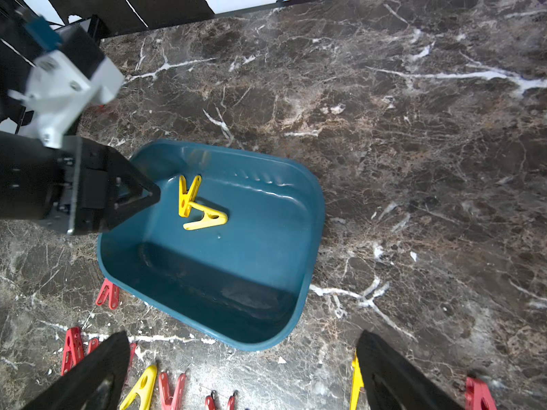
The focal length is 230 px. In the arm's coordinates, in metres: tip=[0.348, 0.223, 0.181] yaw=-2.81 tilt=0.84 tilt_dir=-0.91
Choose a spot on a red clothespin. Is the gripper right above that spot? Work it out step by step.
Red clothespin: at (478, 395)
Going straight down, the gripper lands at: (284, 318)
Error right in the picture ~ 0.139 m
Error up in the picture ~ -0.051 m
Picture right, in the arm's axes = (cos(yaw), sin(yaw)) = (cos(-2.81), sin(-2.81)) = (-0.946, -0.326)
Picture up, in the arm's axes = (-sin(yaw), cos(yaw)) = (0.326, -0.946)
Move = error right * picture right + error up * picture up = 0.139 * (-0.946, -0.326) + (-0.051) * (0.326, -0.946) = (-0.148, 0.003) m
Target = tip + move = (0.348, 0.223) + (-0.148, 0.003) = (0.200, 0.226) m
Distance to move = sqrt((-0.148)**2 + 0.003**2) = 0.148 m
Lined up (within 0.02 m)? 0.148 >= 0.02, so no
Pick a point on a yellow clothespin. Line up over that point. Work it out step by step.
Yellow clothespin: at (143, 389)
Going straight down, the gripper lands at: (284, 318)
Error right in the picture ~ -0.176 m
Error up in the picture ~ -0.081 m
Picture right, in the arm's axes = (cos(yaw), sin(yaw)) = (cos(-2.81), sin(-2.81)) = (-0.946, -0.326)
Picture up, in the arm's axes = (-sin(yaw), cos(yaw)) = (0.326, -0.946)
Move = error right * picture right + error up * picture up = -0.176 * (-0.946, -0.326) + (-0.081) * (0.326, -0.946) = (0.140, 0.134) m
Target = tip + move = (0.348, 0.223) + (0.140, 0.134) = (0.488, 0.357) m
Distance to move = sqrt(0.140**2 + 0.134**2) = 0.194 m
Lined up to begin with (within 0.02 m)? 0.194 >= 0.02, so no
